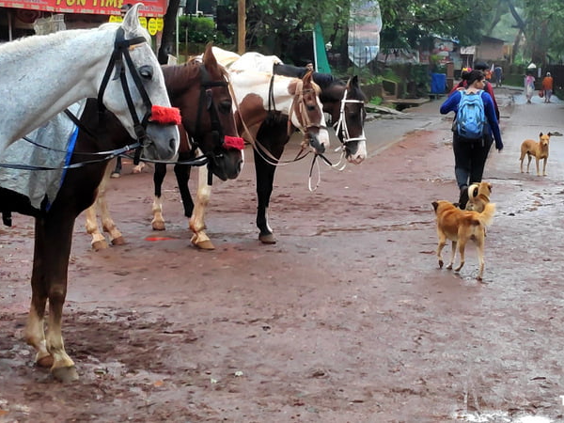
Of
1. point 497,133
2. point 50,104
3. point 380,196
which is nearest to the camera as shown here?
point 50,104

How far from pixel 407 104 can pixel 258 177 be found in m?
32.9

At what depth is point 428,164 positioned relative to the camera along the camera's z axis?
60.2 feet

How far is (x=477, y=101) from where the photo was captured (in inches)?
419

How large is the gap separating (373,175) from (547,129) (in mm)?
14504

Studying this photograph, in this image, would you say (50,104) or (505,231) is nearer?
(50,104)

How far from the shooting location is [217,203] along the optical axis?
12.6 metres

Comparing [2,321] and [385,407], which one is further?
[2,321]

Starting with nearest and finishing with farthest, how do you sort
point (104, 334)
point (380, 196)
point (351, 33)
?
point (104, 334), point (380, 196), point (351, 33)

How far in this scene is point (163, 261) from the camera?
8968 mm

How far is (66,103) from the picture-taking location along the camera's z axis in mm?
4976

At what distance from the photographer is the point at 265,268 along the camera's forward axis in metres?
8.74

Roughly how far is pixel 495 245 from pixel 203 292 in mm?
4073

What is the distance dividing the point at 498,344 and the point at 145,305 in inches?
114

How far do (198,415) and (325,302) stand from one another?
2760mm

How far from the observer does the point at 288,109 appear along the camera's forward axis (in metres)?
9.45

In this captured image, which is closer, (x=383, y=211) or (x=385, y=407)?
(x=385, y=407)

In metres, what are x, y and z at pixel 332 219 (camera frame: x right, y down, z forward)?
(0.68, 0.11, 11.66)

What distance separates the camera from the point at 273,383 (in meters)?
5.52

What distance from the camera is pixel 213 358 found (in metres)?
5.98

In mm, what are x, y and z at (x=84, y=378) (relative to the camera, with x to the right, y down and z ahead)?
(-1263, 1065, 5507)

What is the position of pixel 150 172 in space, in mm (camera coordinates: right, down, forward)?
(-2387, -710, 15701)

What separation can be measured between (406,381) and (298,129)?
448cm
